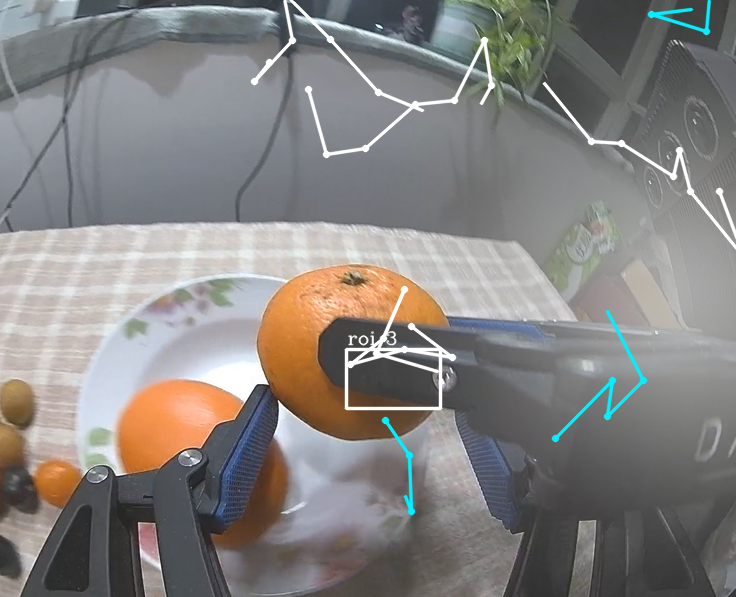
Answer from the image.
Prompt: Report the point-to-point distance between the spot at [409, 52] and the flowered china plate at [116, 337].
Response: 427 mm

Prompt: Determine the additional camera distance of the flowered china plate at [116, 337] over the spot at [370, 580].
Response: 20 mm

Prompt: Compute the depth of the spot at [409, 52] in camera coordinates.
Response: 343 mm

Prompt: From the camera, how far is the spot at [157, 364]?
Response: 161 mm

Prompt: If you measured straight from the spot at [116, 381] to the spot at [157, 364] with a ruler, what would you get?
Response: 28 mm

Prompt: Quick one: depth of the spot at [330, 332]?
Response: 90 mm

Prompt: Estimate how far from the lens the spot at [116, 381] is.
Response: 137 mm

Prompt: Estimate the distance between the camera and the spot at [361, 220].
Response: 533 mm

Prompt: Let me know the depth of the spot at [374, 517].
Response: 133 mm

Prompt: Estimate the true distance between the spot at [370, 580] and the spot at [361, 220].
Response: 485 mm

